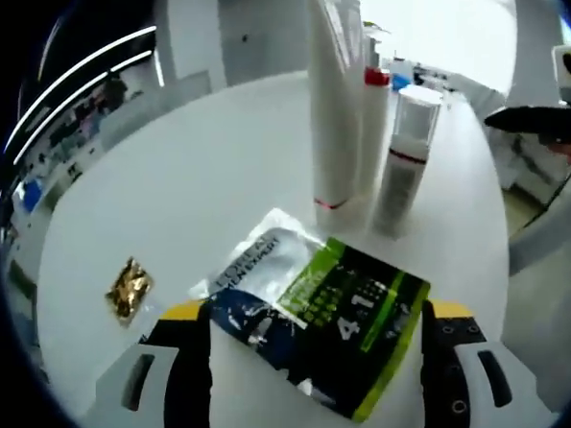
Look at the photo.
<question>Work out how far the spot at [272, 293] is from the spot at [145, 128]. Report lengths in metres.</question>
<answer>0.887 metres</answer>
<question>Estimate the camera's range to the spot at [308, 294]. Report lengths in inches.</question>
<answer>5.3 inches</answer>
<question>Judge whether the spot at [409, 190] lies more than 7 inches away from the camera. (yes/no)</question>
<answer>no</answer>
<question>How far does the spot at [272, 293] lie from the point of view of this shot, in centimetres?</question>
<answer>14.0 centimetres</answer>
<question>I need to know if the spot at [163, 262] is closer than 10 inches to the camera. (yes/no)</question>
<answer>yes</answer>
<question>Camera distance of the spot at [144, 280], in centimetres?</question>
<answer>16.2 centimetres</answer>
